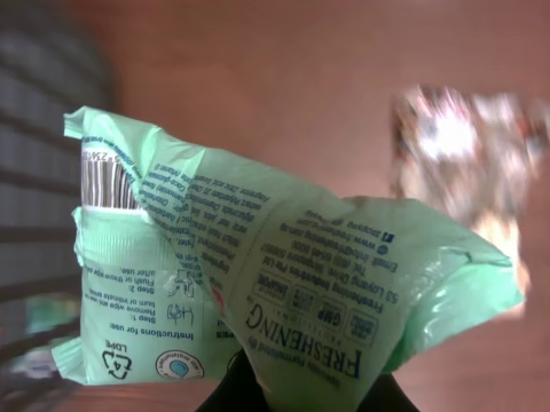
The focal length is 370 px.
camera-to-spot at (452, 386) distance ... 366 mm
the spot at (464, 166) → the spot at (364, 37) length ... 183 mm
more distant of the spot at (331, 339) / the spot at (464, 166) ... the spot at (464, 166)
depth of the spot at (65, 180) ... 402 mm
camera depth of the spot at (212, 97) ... 422 mm
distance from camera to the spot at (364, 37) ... 407 mm
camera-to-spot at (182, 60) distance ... 430 mm
